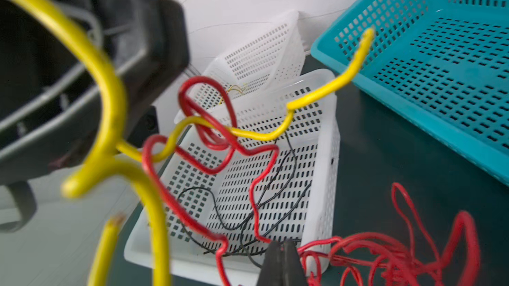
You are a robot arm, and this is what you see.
**Question:** how far left right up down to get on the teal basket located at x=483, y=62
a. 278 mm to the left, 15 mm up
b. 278 mm to the right, 15 mm up
**Answer:** b. 278 mm to the right, 15 mm up

**Question:** Estimate how far from the lens the teal basket is.
a. 188 mm
b. 66 mm
c. 111 mm
d. 318 mm
**Answer:** d. 318 mm

